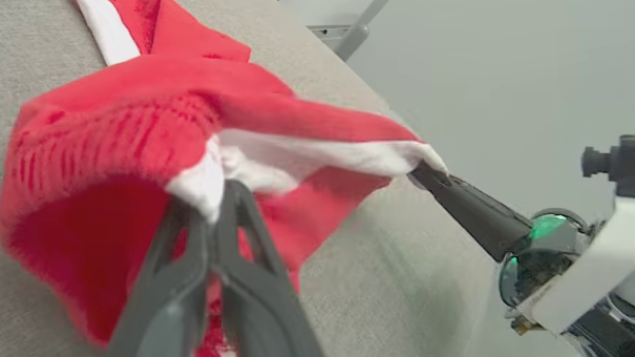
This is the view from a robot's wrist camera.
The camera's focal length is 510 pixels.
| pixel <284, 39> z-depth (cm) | 60.2 |
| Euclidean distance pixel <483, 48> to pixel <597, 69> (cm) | 22.0 |
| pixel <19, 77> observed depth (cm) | 24.4 |
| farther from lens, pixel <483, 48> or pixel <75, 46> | pixel <483, 48> |
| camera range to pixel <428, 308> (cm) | 40.9 |
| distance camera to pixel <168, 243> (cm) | 8.9 |
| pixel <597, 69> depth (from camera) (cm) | 111.9 |
